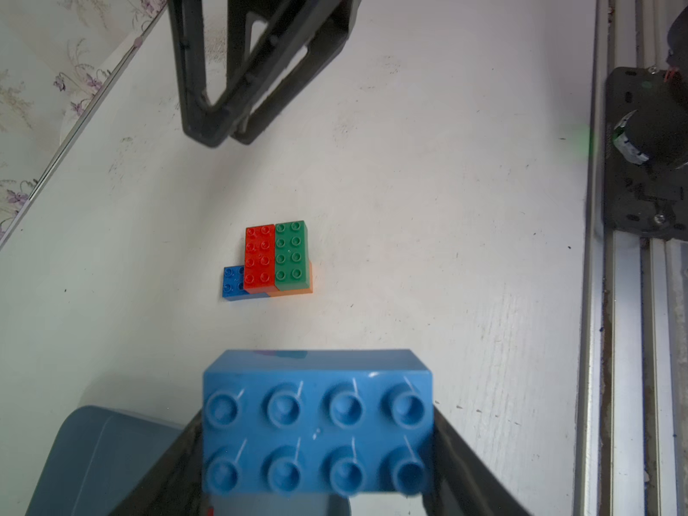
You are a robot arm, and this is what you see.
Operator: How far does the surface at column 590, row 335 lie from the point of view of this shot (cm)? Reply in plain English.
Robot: By my estimate, the surface at column 590, row 335 is 28.1 centimetres from the camera.
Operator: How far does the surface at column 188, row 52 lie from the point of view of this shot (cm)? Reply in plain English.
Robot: By my estimate, the surface at column 188, row 52 is 11.8 centimetres from the camera.
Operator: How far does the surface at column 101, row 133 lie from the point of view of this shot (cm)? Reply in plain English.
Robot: By my estimate, the surface at column 101, row 133 is 42.9 centimetres from the camera.
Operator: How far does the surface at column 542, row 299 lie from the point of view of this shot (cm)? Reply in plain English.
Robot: By my estimate, the surface at column 542, row 299 is 29.4 centimetres from the camera.
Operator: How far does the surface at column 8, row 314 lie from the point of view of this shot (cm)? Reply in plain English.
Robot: By my estimate, the surface at column 8, row 314 is 33.6 centimetres from the camera.
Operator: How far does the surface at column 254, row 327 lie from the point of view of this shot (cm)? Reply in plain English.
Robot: By my estimate, the surface at column 254, row 327 is 30.5 centimetres from the camera.
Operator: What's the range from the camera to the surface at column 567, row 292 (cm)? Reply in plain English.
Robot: The z-distance from the camera to the surface at column 567, row 292 is 29.5 centimetres.
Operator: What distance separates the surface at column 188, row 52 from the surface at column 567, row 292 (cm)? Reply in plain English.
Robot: The Euclidean distance from the surface at column 188, row 52 to the surface at column 567, row 292 measures 34.8 centimetres.
